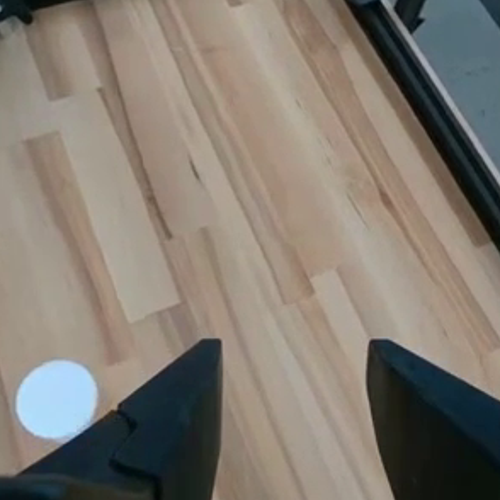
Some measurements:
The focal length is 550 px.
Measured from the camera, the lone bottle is 31 centimetres away.
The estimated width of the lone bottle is 4 centimetres.
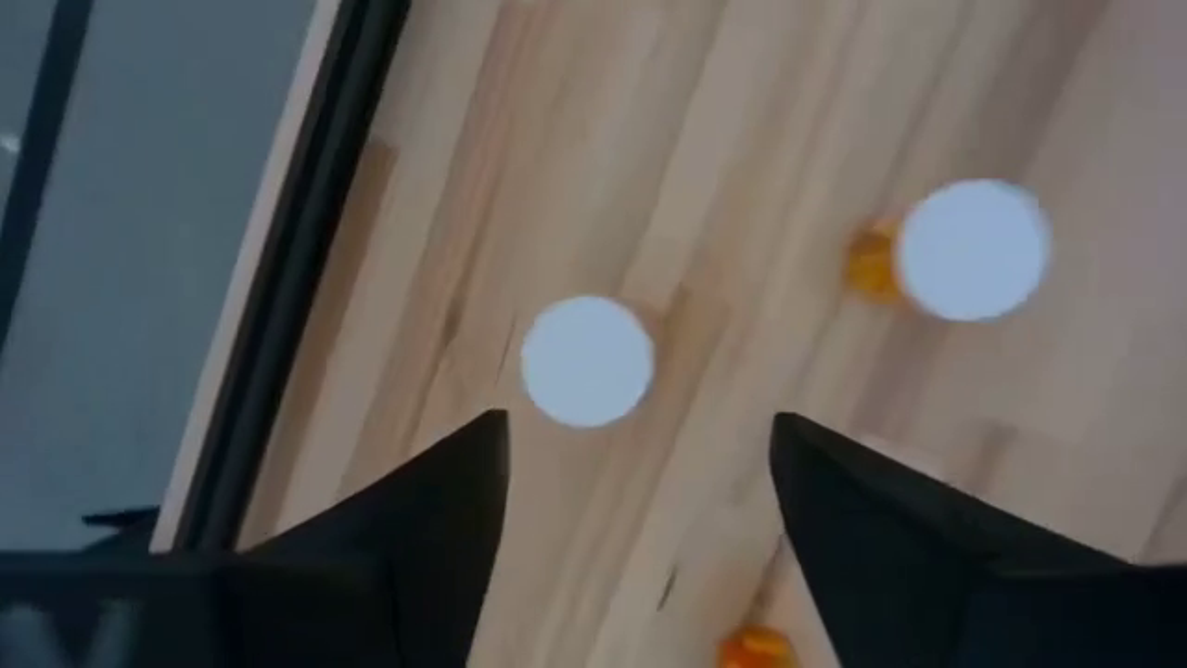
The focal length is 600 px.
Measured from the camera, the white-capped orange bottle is 20 centimetres away.
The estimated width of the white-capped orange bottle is 5 centimetres.
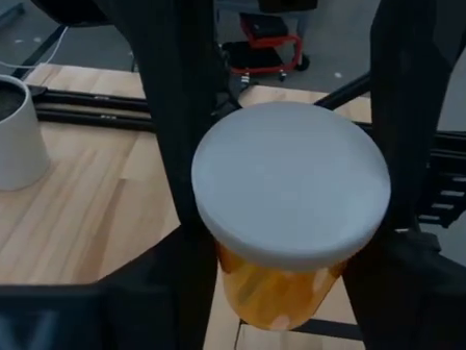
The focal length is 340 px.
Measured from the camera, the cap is 7 centimetres away.
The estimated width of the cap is 4 centimetres.
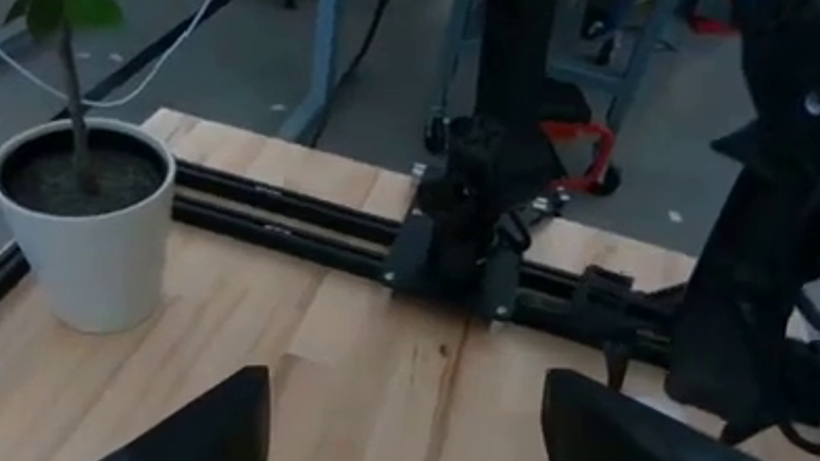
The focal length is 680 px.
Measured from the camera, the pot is 46 centimetres away.
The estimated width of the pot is 12 centimetres.
